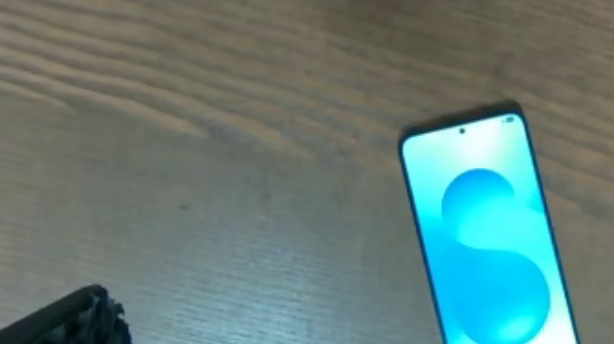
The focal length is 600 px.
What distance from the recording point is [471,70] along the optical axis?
0.333m

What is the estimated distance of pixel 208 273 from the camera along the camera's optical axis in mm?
343

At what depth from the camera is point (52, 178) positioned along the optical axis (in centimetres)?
34.7

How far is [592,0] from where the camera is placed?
32.8 cm

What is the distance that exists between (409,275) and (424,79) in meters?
0.112

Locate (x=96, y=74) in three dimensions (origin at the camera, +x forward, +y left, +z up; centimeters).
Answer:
(34.5, 11.4, 5.5)

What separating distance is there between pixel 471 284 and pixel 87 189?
216 millimetres

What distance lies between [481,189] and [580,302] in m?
0.090

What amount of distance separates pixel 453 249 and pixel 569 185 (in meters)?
0.079

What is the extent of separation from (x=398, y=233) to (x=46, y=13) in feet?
0.753

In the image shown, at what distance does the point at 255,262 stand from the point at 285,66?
0.110 meters

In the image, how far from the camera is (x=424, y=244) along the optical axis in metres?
0.329

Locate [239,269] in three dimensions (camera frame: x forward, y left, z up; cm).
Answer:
(34.2, 3.5, -5.3)

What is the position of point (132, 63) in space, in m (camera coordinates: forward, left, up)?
(0.344, 0.095, 0.061)

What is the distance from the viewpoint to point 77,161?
13.64 inches

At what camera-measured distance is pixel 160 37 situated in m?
0.343

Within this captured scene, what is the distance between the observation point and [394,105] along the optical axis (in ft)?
1.102

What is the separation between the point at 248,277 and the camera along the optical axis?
34.2cm

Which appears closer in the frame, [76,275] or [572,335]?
[572,335]
